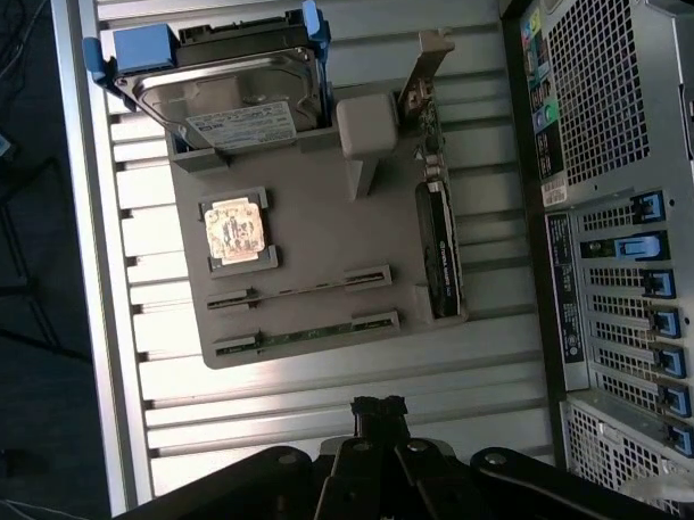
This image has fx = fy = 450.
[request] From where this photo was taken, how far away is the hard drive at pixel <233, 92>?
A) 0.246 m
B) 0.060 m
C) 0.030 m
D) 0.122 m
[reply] A)
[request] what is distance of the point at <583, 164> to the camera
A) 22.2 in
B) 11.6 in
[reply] B)
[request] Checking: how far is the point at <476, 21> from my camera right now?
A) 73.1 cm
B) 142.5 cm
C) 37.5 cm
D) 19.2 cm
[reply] C)
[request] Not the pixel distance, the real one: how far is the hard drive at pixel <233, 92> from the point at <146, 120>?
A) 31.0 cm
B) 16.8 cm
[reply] B)
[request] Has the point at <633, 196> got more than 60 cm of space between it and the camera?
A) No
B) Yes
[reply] A)
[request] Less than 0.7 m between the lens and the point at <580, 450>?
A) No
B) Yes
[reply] B)
